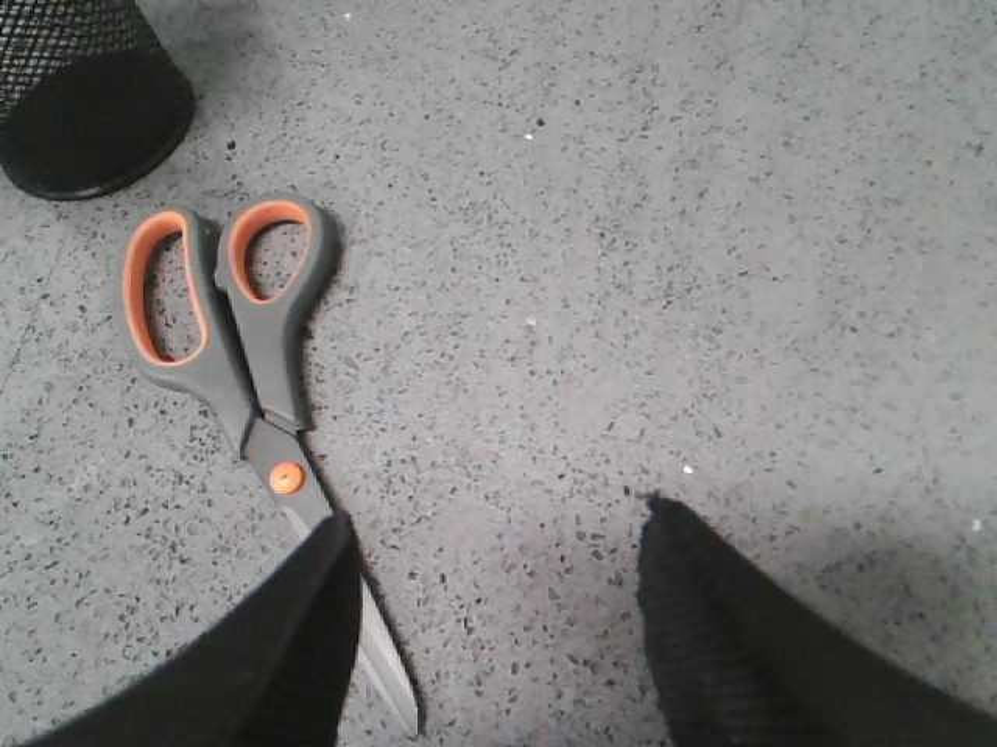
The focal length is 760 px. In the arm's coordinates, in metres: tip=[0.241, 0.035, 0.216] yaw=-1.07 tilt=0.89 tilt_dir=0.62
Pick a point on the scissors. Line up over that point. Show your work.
Scissors: at (243, 366)
Spot straight below the gripper: (566, 663)
Error right in the image: about -0.099 m
Error up in the image: about 0.094 m
Image right, in the arm's axes = (cos(yaw), sin(yaw)) = (cos(-1.07), sin(-1.07)) = (0.480, -0.877)
Image up, in the arm's axes = (-sin(yaw), cos(yaw)) = (0.877, 0.480)
Move = error right * image right + error up * image up = -0.099 * (0.480, -0.877) + 0.094 * (0.877, 0.480) = (0.035, 0.132) m
Goal = tip + move = (0.241, 0.035) + (0.035, 0.132) = (0.276, 0.167) m
Distance to move = sqrt(0.035^2 + 0.132^2) = 0.137 m
Lined up already (within 0.02 m)? 0.137 >= 0.02, so no
